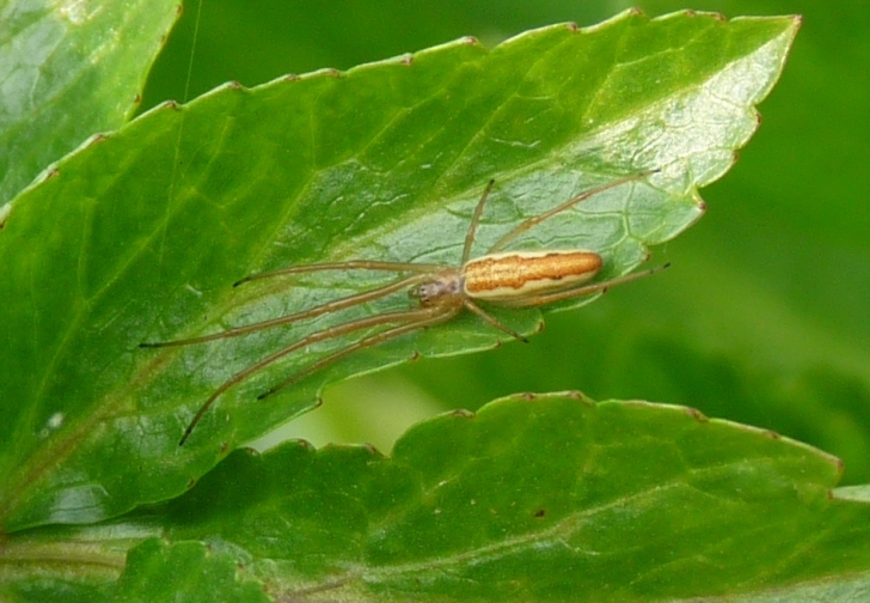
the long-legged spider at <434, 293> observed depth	77 mm
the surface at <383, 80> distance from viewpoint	66 mm
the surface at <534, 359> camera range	99 mm
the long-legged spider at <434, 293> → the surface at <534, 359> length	24 mm
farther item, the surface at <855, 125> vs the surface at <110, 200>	the surface at <855, 125>
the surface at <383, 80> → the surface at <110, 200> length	14 mm
